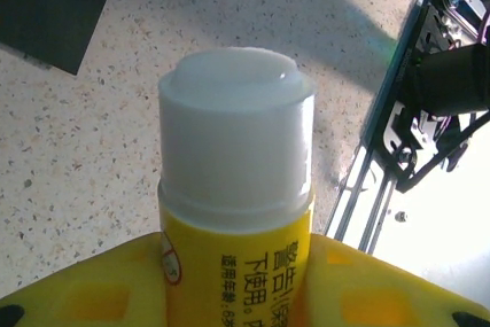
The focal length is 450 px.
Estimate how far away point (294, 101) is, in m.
0.061
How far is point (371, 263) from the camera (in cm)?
7.8
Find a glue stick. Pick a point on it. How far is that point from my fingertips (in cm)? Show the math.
Where the fingertips would meet: at (234, 262), depth: about 9.3 cm
Glue stick: at (236, 104), depth: about 5.8 cm
Forward = object depth - fingertip depth = 5.8 - 9.3 = -3.5 cm
Right of the fingertips: about 0.0 cm
Down from the fingertips: about -3.3 cm
Distance = sqrt(forward^2 + right^2 + down^2) = sqrt((-3.5)^2 + 0.0^2 + (-3.3)^2) = 4.8 cm
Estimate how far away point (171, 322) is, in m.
0.079
